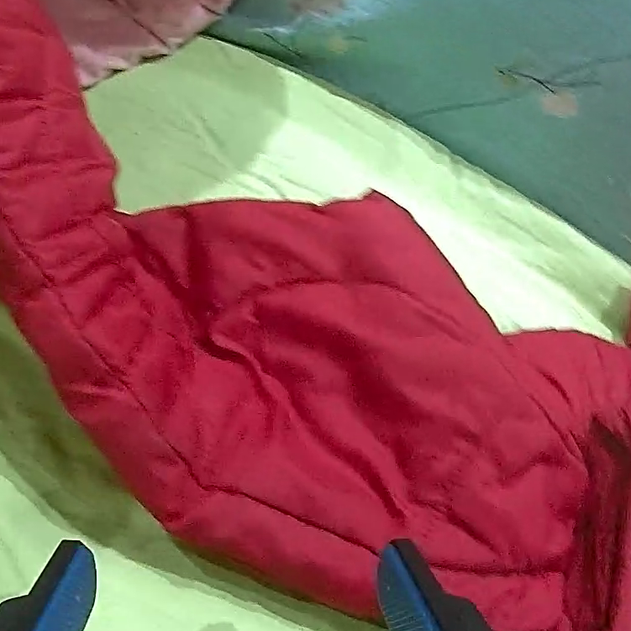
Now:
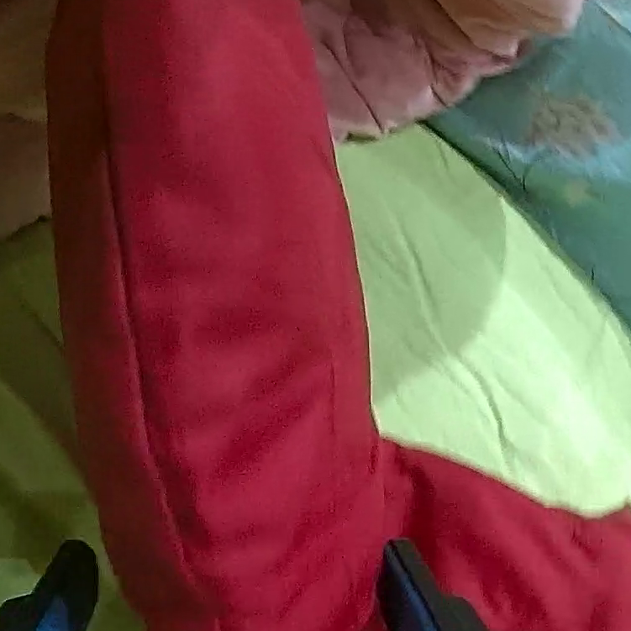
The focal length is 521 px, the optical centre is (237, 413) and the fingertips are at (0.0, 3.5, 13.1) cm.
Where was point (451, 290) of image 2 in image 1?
[235, 133]
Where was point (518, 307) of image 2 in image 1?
[304, 134]
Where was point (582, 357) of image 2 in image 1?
[378, 160]
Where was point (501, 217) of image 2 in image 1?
[280, 80]
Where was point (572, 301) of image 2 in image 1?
[359, 123]
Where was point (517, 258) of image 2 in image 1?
[299, 104]
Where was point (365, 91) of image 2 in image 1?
[144, 21]
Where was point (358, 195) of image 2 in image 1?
[148, 95]
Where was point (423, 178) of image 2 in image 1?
[206, 70]
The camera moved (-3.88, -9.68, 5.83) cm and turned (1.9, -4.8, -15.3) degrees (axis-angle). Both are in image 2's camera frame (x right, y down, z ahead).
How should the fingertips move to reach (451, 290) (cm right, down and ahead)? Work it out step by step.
Same point in image 1: (235, 133)
Lens distortion: too large to triangulate
Estimated depth ≈ 24.0 cm
Right of the camera ≈ 10.7 cm
Down from the camera ≈ -6.2 cm
Offset = (right, down, depth) − fingertips = (10.7, -6.2, 24.0) − (0.0, 3.5, 13.1) = (10.7, -9.7, 10.9) cm
Between the fingers? no
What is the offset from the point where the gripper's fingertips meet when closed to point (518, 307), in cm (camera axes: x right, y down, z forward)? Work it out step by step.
Same point in image 1: (304, 134)
Lens distortion: too large to triangulate
Estimated depth ≈ 25.1 cm
Right of the camera ≈ 15.4 cm
Down from the camera ≈ -5.8 cm
Offset = (right, down, depth) − fingertips = (15.4, -5.8, 25.1) − (0.0, 3.5, 13.1) = (15.4, -9.3, 12.0) cm
Between the fingers? no
